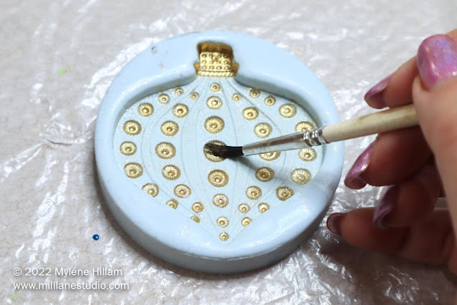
Tell me how far into the scene the paintbrush sits, measured from the camera. Reply in plain English.
=> About 0.225 m from the camera.
what is distance of the metal ferrule to the camera
Reply in plain English.
=> It's 0.243 m away.
depth from camera for the wooden brush handle
Reply in plain English.
=> I'd say 0.208 m.
Estimate the camera's range to the round mould. Reply in plain English.
=> Its depth is about 0.259 m.
The surface at x=199, y=172 is how far from the paintbrush at x=325, y=134? Reply in plain English.
=> ~0.056 m
